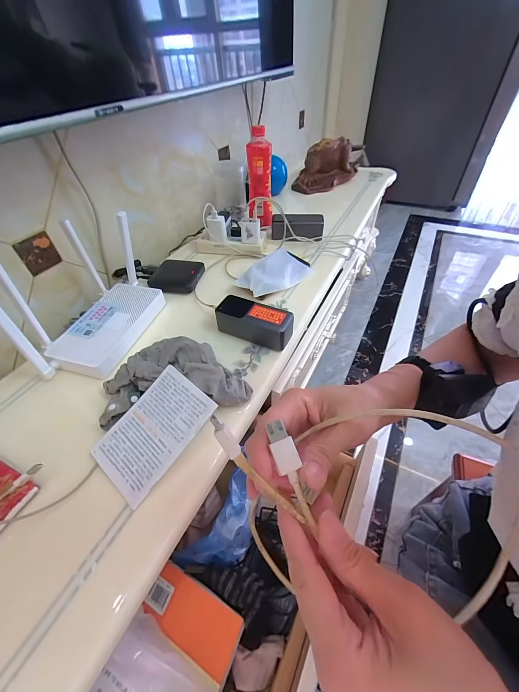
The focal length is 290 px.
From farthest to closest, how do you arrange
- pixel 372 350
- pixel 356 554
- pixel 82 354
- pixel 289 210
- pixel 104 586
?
pixel 372 350 > pixel 289 210 > pixel 82 354 > pixel 104 586 > pixel 356 554

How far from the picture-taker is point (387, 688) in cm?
12.1

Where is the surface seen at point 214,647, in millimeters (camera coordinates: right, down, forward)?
(-52, 348, 334)

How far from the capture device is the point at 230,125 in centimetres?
102.2

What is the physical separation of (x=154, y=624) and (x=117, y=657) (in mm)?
54

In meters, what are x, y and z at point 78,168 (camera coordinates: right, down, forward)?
(-0.327, -0.320, 0.523)

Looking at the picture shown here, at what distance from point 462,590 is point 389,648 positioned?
0.219 metres

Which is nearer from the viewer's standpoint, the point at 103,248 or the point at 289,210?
the point at 103,248

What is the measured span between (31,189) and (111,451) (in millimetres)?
454

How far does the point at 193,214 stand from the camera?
2.802 ft

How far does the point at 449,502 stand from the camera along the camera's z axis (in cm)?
36.1

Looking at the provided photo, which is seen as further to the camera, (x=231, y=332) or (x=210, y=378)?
(x=231, y=332)

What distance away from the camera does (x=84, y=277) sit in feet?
1.990

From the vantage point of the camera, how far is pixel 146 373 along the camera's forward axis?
40.9cm

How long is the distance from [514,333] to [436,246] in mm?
1888

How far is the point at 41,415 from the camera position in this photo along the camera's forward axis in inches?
16.93

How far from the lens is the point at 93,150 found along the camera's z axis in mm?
536

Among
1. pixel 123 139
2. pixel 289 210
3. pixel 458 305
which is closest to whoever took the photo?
pixel 123 139

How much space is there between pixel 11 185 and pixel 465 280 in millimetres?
1854

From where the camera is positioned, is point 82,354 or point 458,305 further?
point 458,305

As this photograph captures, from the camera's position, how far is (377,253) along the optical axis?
1.693 meters

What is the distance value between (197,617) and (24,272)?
1.932 ft

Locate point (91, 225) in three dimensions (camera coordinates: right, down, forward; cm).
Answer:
(-34.1, -24.5, 58.7)
